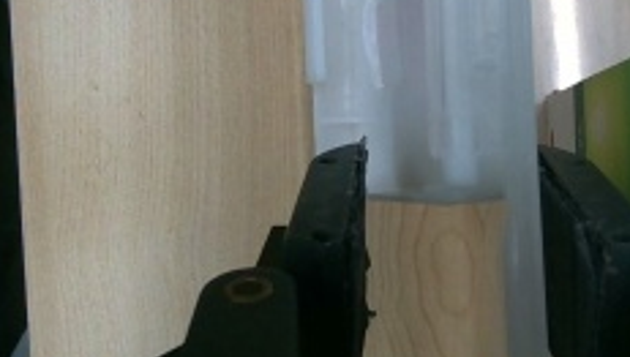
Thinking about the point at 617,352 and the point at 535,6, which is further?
the point at 535,6

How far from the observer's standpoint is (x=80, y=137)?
18.8cm

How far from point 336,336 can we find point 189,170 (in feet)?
0.377

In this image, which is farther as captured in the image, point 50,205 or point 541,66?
point 50,205

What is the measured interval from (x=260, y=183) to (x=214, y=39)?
0.148ft

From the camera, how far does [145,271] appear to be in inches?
7.34

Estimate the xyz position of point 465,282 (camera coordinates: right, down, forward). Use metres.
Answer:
(0.044, 0.030, 0.168)

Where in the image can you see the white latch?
(405, 6)

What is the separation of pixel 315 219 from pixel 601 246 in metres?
0.036

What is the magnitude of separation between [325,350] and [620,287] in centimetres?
3.7

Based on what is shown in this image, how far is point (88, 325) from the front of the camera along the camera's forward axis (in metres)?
0.190

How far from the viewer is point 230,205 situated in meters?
0.181

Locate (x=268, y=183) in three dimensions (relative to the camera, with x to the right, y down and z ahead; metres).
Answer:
(-0.013, 0.001, 0.179)

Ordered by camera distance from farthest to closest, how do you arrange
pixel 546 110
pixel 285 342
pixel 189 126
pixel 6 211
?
pixel 6 211 → pixel 189 126 → pixel 546 110 → pixel 285 342

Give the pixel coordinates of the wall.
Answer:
(519, 306)

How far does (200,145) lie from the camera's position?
7.17 inches

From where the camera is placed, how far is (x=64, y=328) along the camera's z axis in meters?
0.192

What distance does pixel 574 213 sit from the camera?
7.7 cm

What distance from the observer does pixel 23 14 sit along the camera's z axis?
7.50 inches
